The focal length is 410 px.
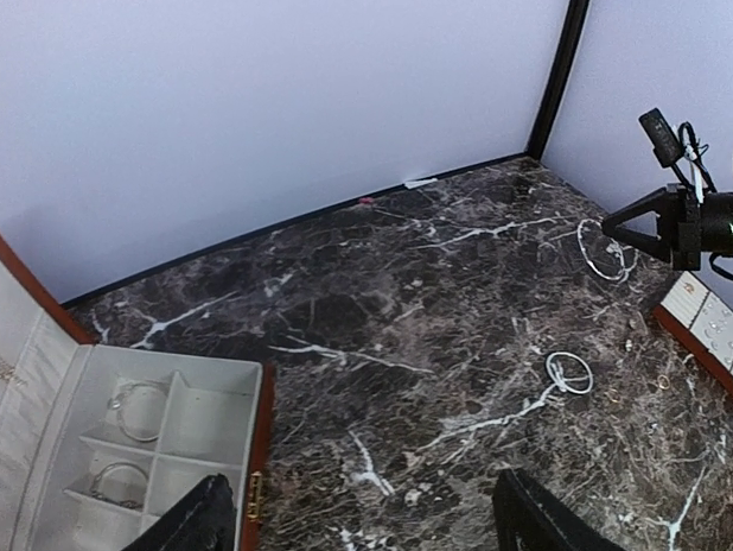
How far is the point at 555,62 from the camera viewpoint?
2.256 feet

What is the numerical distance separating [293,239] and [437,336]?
227 mm

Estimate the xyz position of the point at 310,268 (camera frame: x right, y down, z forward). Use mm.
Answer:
(-69, -8, 494)

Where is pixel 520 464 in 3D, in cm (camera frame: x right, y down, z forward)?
(14.6, 17.8, 33.8)

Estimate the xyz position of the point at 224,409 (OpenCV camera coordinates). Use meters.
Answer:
(-0.131, 0.124, 0.348)

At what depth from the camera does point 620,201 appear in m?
0.714

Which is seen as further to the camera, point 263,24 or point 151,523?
point 263,24

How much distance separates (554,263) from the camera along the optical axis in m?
0.550

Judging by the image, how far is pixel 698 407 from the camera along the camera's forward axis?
1.261 feet

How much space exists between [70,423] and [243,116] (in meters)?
0.373

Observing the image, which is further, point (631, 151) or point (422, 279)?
point (631, 151)

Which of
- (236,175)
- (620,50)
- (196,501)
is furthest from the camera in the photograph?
(620,50)

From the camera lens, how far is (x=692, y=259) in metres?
0.281

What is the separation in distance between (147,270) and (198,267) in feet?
0.254

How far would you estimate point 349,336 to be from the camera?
16.90 inches

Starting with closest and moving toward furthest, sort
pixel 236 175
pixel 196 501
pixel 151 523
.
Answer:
pixel 196 501, pixel 151 523, pixel 236 175

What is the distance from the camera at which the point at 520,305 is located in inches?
19.02

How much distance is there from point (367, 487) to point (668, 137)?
0.412 m

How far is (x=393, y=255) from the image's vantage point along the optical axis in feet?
1.724

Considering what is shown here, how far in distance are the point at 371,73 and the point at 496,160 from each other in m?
0.381

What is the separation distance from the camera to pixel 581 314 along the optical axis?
0.483m

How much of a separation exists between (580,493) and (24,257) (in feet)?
2.147

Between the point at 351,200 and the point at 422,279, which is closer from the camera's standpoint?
the point at 422,279
